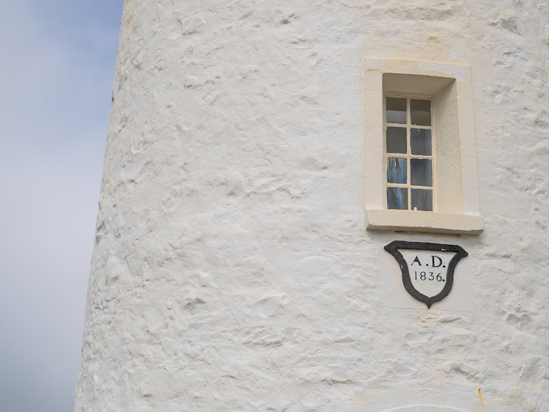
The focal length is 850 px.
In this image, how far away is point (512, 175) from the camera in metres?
6.88

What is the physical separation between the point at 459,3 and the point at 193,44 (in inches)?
90.8

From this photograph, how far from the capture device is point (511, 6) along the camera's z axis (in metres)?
7.41

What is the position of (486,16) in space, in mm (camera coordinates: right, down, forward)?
(1816, -1619, 7254)

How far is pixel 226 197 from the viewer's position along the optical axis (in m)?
6.75

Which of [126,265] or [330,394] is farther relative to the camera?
[126,265]

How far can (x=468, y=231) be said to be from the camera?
21.3ft

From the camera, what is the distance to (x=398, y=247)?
638 centimetres

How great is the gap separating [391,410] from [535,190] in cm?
224

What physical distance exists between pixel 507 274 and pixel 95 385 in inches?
141

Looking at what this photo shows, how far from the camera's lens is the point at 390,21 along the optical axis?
23.0ft

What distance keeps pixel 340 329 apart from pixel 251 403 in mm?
845

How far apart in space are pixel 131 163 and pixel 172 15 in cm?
138

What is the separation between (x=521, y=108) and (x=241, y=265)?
2724mm

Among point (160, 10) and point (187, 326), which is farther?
point (160, 10)

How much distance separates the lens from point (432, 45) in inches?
276

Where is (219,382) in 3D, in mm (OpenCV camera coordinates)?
(-413, 1317, 6323)

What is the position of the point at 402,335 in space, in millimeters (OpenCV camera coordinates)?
(945, 959, 6272)

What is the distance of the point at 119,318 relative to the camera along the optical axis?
7.18m

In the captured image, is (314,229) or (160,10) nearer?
(314,229)

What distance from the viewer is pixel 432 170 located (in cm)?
703
